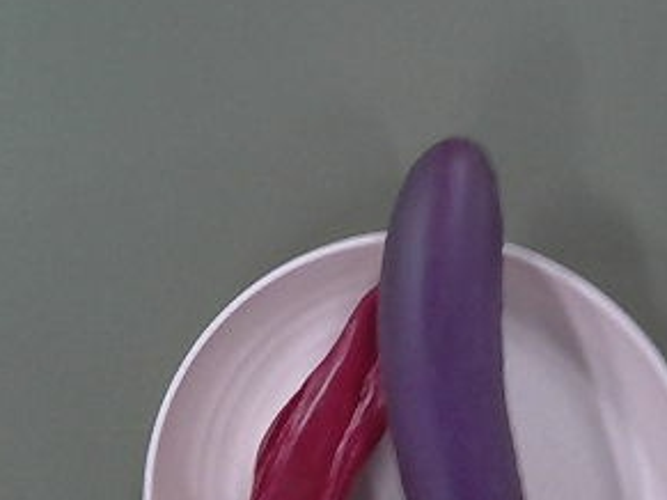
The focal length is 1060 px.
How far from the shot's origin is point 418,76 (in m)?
0.409

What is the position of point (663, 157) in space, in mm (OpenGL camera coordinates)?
(122, 34, -390)

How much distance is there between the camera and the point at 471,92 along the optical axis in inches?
15.94

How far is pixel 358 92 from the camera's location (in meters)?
0.413

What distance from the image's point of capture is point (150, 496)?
38.6 cm

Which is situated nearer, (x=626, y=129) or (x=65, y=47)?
(x=626, y=129)

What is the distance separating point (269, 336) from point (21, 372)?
0.105 metres

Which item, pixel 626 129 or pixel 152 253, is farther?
pixel 152 253

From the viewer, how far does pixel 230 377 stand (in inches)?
15.54

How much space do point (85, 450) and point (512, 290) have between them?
0.178 m

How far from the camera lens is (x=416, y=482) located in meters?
0.330

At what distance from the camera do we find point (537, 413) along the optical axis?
1.262 feet

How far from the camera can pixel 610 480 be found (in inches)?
14.78

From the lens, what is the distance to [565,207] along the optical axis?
395 millimetres

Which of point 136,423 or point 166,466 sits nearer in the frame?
point 166,466

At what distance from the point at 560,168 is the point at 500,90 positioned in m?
0.037

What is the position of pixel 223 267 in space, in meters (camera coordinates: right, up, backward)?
(-0.042, -0.007, -0.416)

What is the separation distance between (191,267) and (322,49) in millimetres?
97

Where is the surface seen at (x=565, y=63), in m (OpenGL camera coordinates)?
(0.086, 0.069, -0.400)

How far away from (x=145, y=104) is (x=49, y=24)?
0.166 ft

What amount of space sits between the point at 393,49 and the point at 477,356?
5.46 inches
